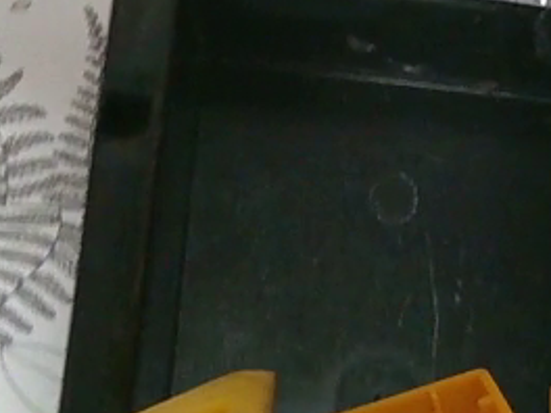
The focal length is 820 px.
What's the range from the camera to the black bin at [147, 165]? Use centimetres. Tell me briefly.
Depth: 12.5cm.
From where this photo was taken, how far away is pixel [44, 226]? Use centimetres. Tell me briefly.
Roughly 20.1cm from the viewpoint.
farther from camera: pixel [124, 84] than pixel [314, 253]?
no
pixel [443, 86] or pixel [82, 284] nearer to camera
Tell me briefly.
Pixel [82, 284] is in front.
Could you estimate how far pixel [295, 391] is from the camera? Use centimetres. Tell me briefly.
It's 19.9cm away.
distance the black bin at [147, 165] and pixel [314, 253]
Use centimetres. Tell me briefly.
roughly 8.2cm
How far do you reckon pixel [295, 391] is from pixel [124, 84]? Use centimetres. Tell me briefly.
approx 10.1cm
